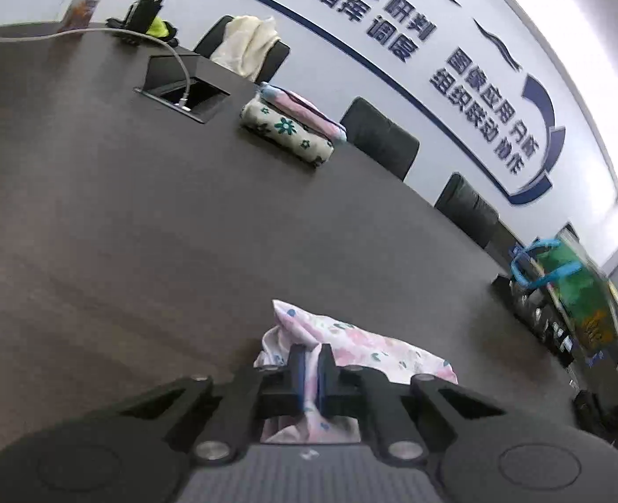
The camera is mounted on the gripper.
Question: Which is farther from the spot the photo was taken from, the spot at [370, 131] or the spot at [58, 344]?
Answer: spot at [370, 131]

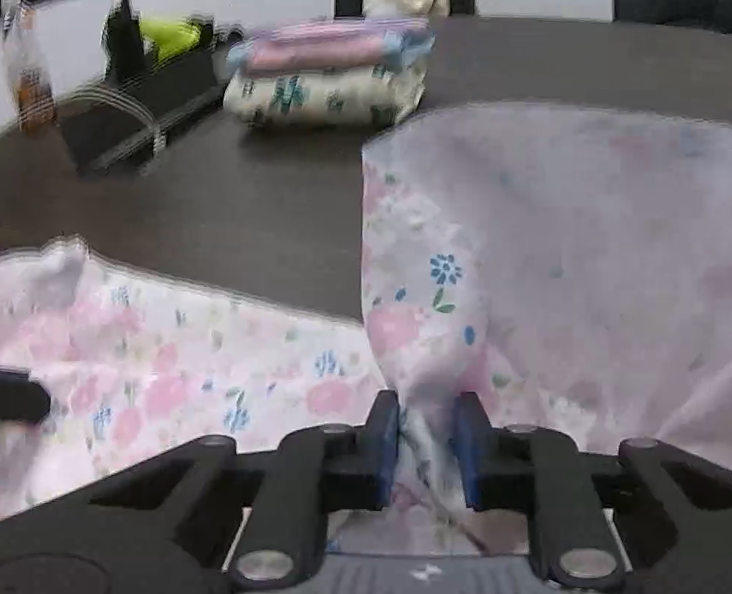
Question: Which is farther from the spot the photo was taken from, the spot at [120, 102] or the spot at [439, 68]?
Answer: spot at [439, 68]

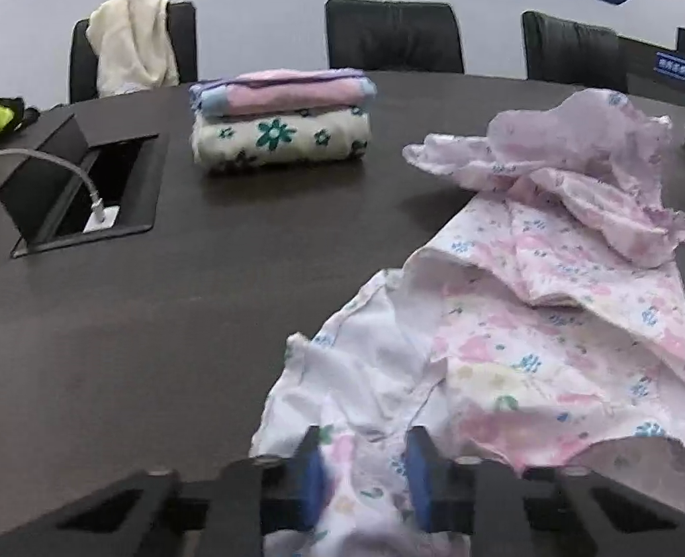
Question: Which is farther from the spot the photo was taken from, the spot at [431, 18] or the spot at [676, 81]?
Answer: spot at [676, 81]

